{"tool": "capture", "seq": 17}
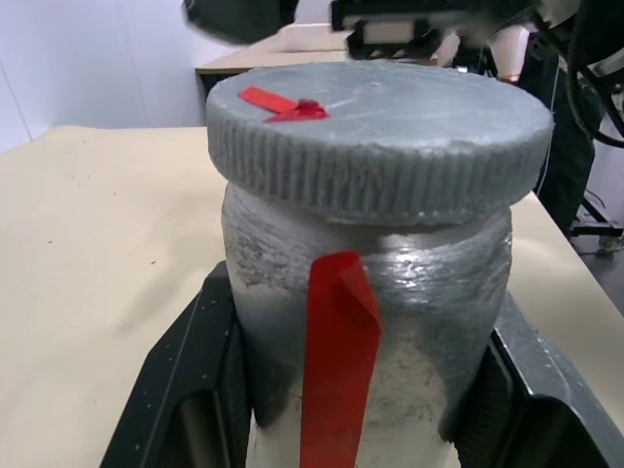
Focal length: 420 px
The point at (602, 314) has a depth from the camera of 30.5 cm.
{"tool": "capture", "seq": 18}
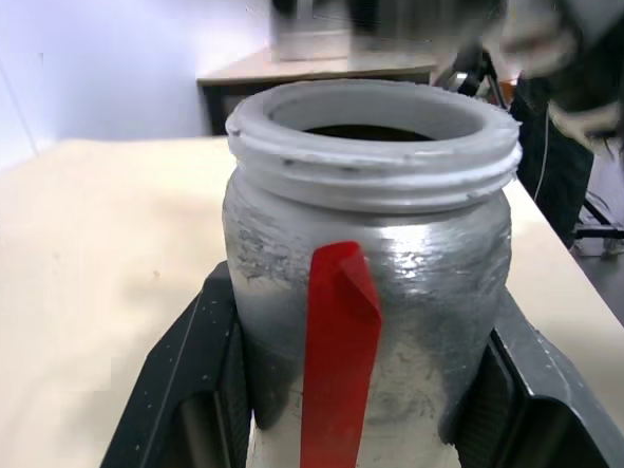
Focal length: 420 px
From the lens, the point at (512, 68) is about 21.6 cm away.
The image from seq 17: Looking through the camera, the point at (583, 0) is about 23.3 cm away.
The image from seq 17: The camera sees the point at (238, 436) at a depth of 6.6 cm.
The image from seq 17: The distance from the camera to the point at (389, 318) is 5.5 cm.
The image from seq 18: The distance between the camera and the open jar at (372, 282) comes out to 5.4 cm.
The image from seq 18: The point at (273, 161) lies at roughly 5.4 cm from the camera.
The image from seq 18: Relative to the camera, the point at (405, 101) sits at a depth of 7.1 cm.
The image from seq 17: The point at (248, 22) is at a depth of 13.3 cm.
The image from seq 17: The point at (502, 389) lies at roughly 6.0 cm from the camera.
